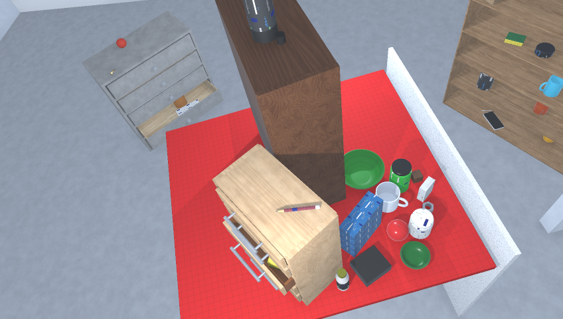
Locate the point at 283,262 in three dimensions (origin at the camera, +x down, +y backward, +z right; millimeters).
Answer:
(274, -1057, 4)

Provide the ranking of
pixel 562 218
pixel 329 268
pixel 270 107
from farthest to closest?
pixel 562 218, pixel 329 268, pixel 270 107

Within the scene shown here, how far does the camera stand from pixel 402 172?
1462 millimetres

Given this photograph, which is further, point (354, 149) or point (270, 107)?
point (354, 149)

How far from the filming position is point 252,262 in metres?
1.456

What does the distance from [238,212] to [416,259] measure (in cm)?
70.2

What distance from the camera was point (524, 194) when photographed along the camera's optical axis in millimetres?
2274

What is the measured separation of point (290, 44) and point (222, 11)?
0.285 m

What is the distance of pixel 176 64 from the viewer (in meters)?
2.588

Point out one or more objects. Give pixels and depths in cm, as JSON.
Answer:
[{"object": "jar", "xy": [401, 173], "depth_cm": 145.9}, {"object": "box", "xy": [425, 189], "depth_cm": 147.1}, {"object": "bowl", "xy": [415, 255], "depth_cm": 142.5}]

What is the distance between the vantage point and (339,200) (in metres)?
1.591

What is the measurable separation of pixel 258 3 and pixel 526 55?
169.9 cm

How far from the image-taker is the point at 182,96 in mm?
2832

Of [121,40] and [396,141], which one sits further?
[121,40]

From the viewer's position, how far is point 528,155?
2407 millimetres

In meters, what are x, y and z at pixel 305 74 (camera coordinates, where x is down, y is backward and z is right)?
(-0.219, -1.014, 0.062)

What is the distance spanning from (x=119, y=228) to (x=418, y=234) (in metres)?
1.941

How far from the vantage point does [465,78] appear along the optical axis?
8.356ft
